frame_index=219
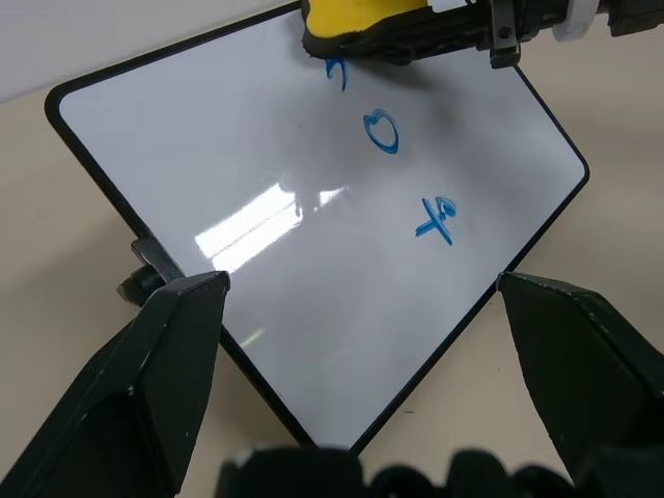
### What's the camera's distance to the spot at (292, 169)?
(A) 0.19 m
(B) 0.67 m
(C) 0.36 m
A

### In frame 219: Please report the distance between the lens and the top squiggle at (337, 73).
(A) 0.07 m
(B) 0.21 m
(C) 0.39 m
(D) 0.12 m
B

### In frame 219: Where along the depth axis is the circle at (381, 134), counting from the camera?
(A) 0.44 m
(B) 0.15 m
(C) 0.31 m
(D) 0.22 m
D

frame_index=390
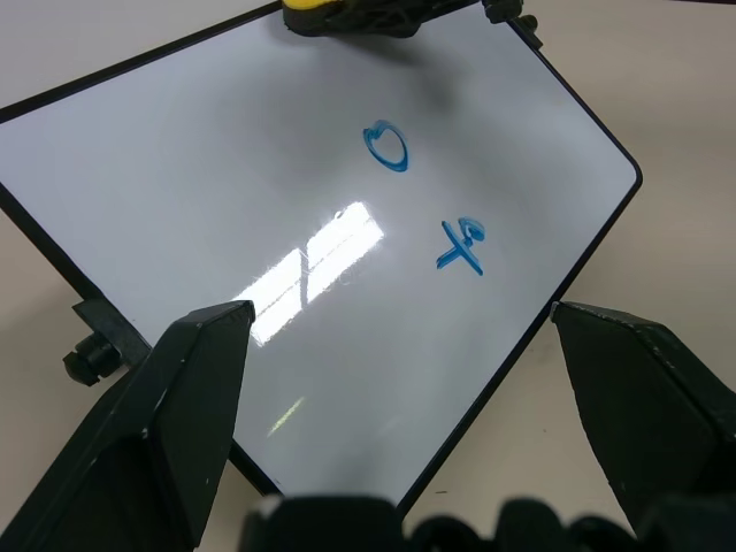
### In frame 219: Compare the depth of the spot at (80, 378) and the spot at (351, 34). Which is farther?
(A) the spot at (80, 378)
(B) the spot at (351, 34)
B

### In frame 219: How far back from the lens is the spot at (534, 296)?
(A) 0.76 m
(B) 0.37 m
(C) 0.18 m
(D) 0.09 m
D

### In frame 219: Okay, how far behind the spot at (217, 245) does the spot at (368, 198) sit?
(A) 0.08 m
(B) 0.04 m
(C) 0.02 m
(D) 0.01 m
B

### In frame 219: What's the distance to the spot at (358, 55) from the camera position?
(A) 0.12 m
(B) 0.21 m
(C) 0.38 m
B

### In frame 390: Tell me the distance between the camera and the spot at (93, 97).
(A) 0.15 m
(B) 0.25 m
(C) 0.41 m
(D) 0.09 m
A

